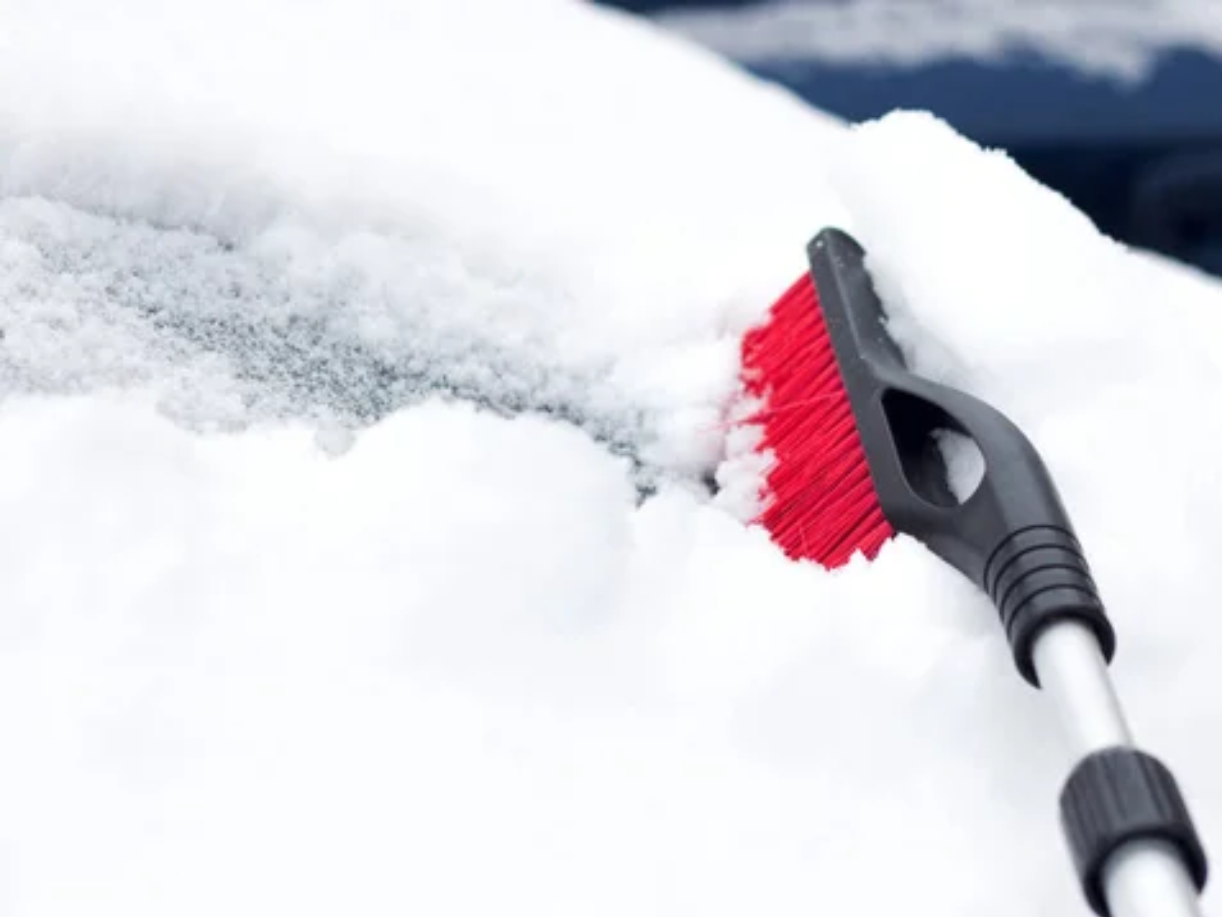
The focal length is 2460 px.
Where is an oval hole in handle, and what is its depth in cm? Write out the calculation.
Position in the image: (933, 449)
Edges: (890, 390), (967, 498)
Span in the image = sqrt((967 - 890)**2 + (498 - 390)**2) = 133 px
Physical span ~ 7.4 cm
Depth = focal length * physical span / span in the image = 2460 * 7.4 / 133 = 136.9 cm
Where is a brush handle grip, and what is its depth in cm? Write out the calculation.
Position in the image: (915, 470)
Edges: (808, 249), (1105, 654)
Span in the image = sqrt((1105 - 808)**2 + (654 - 249)**2) = 502 px
Physical span ~ 26.9 cm
Depth = focal length * physical span / span in the image = 2460 * 26.9 / 502 = 131.8 cm
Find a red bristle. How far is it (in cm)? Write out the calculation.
Position in the image: (810, 439)
Edges: (780, 298), (836, 564)
Span in the image = sqrt((836 - 780)**2 + (564 - 298)**2) = 272 px
Physical span ~ 15.6 cm
Depth = focal length * physical span / span in the image = 2460 * 15.6 / 272 = 141.1 cm
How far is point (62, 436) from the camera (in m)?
1.280
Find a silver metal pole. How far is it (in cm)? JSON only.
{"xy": [1133, 867], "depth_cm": 113.2}
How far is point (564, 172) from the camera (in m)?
1.600
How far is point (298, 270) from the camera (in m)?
1.459
